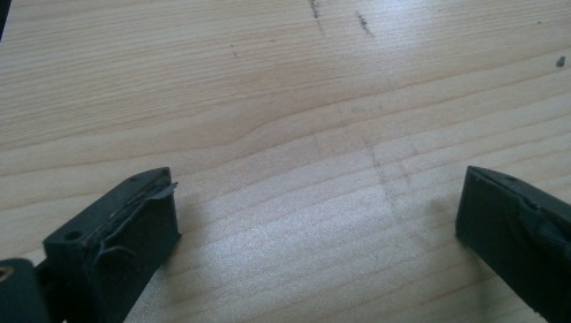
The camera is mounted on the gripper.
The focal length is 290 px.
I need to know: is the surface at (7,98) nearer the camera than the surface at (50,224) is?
no

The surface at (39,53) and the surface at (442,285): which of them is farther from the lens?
surface at (39,53)

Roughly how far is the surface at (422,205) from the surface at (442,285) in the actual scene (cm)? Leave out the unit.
2.8

